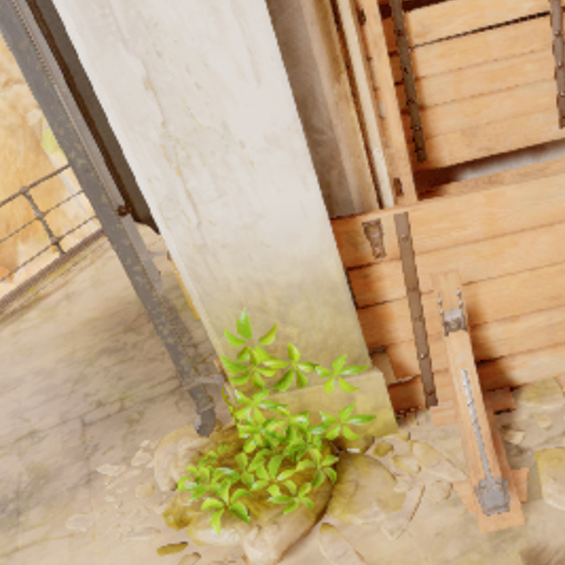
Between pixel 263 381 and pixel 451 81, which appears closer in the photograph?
pixel 451 81

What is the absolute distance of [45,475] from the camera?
5.93m

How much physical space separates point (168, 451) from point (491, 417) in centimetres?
262

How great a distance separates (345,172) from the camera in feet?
14.5

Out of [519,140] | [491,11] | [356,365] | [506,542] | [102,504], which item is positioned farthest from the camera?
[102,504]

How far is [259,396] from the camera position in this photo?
484cm

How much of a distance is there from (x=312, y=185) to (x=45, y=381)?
4.39 m

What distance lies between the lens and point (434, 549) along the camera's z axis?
3.87 meters

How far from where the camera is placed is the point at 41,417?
6796 mm

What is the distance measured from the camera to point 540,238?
14.5ft

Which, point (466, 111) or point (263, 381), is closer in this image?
point (466, 111)

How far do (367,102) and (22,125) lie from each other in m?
25.8

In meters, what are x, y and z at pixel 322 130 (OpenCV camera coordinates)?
(0.28, -0.86, 4.31)

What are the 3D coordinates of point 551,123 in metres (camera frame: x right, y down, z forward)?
(1.71, -0.99, 4.35)

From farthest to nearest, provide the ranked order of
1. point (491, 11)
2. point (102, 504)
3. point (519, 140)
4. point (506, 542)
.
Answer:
point (102, 504)
point (519, 140)
point (491, 11)
point (506, 542)

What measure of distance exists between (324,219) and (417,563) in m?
2.17

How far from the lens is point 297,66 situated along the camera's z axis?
418 cm

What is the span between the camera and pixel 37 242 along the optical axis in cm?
3035

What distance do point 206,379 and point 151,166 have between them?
1.55 m

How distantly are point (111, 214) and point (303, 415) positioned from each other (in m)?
1.76

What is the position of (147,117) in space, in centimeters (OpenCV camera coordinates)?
(-67, -83, 414)

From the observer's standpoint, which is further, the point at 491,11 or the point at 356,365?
the point at 356,365

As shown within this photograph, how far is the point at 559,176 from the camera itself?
13.9 feet
